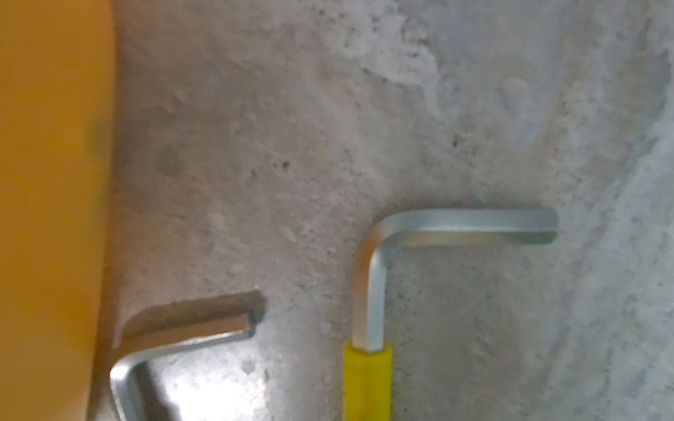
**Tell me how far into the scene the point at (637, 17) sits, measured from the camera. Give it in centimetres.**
Measured from the camera, the point at (637, 17) is 7.1 cm away.

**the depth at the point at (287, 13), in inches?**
The point at (287, 13) appears at a camera distance of 2.9 in.

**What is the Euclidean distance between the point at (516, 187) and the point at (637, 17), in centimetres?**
The 3D distance between the point at (516, 187) and the point at (637, 17) comes to 3.1 cm.

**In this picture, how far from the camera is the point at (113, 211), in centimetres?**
The z-distance from the camera to the point at (113, 211) is 8.3 cm.

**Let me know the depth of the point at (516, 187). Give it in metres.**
The point at (516, 187) lies at roughly 0.078 m from the camera.

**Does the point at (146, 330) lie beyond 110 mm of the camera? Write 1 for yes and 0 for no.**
0

